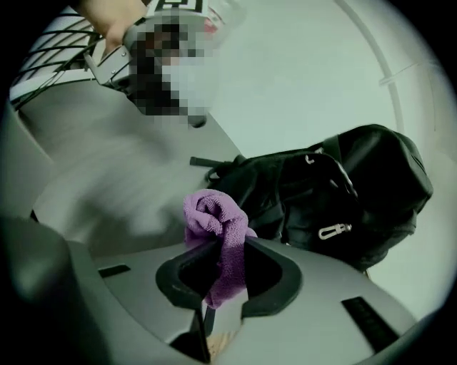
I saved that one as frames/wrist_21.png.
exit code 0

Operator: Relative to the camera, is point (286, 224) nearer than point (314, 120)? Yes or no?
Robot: yes
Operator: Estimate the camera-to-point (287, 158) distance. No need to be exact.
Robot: 19 centimetres, roughly.
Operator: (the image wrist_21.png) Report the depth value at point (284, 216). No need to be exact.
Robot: Looks like 15 centimetres.
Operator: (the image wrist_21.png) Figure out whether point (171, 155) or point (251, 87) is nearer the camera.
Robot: Point (171, 155) is nearer the lens.
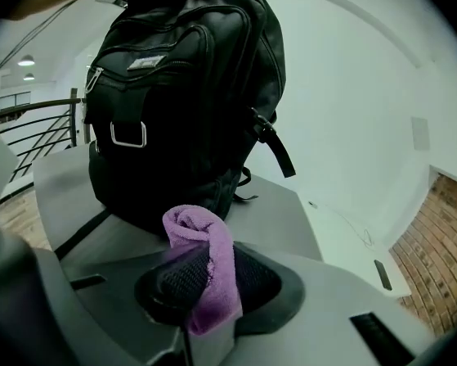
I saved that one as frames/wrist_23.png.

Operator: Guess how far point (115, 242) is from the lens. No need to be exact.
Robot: Point (115, 242) sits about 17 centimetres away.
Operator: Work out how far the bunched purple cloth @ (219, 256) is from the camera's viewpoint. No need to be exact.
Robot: Roughly 9 centimetres.
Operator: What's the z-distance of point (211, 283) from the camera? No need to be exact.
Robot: The camera is 9 centimetres from point (211, 283).
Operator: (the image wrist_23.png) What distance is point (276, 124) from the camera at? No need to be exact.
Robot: Maybe 61 centimetres.
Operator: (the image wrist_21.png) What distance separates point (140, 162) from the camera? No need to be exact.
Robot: About 18 centimetres.
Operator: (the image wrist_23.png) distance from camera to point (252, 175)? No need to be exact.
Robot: It's 72 centimetres away.
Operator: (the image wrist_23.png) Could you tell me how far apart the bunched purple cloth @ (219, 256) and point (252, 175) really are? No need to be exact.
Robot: About 65 centimetres.
